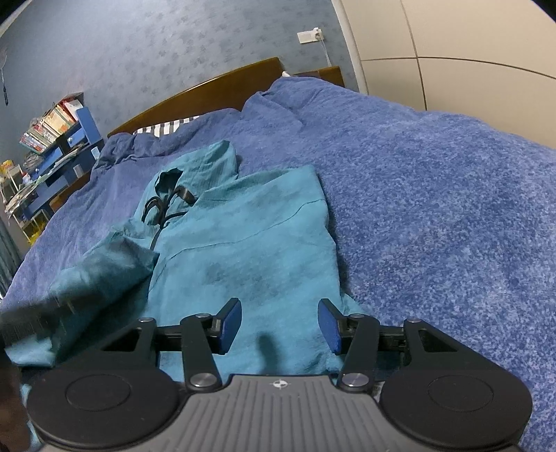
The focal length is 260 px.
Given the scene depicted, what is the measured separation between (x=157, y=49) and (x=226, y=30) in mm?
574

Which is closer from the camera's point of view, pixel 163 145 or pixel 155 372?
pixel 155 372

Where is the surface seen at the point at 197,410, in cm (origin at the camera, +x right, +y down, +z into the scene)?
(-1.9, 3.6, 4.6)

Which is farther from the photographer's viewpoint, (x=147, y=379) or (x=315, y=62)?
(x=315, y=62)

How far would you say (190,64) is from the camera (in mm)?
1565

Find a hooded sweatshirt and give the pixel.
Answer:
(243, 243)

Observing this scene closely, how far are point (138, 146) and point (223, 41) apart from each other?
103.2cm

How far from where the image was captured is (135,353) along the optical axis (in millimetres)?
62

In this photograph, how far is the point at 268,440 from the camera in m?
0.039

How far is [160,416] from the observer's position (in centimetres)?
4.1

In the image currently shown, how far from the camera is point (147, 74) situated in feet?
5.052

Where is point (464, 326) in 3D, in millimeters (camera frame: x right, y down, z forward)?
(102, 47, 117)

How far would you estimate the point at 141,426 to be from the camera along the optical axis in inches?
1.43

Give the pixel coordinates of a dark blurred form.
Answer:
(31,323)

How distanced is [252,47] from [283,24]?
308mm

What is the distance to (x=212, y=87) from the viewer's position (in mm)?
1606

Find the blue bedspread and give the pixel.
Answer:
[434,209]

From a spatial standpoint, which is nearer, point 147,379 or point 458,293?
point 147,379

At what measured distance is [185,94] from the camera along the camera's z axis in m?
1.607
